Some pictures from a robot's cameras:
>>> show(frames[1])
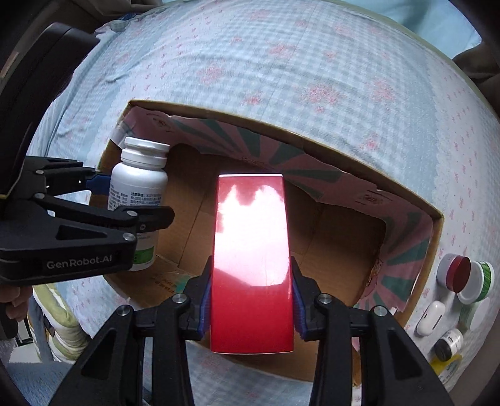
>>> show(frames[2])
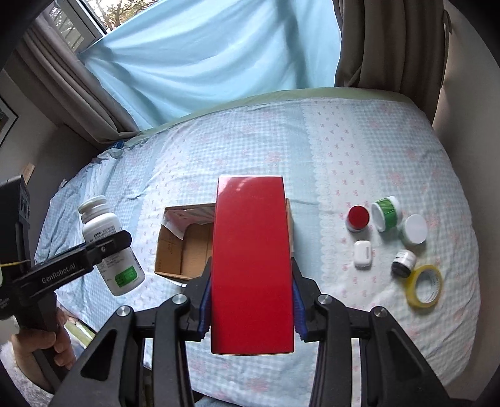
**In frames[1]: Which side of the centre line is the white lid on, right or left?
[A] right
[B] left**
B

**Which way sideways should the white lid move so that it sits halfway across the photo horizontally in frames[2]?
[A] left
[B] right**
A

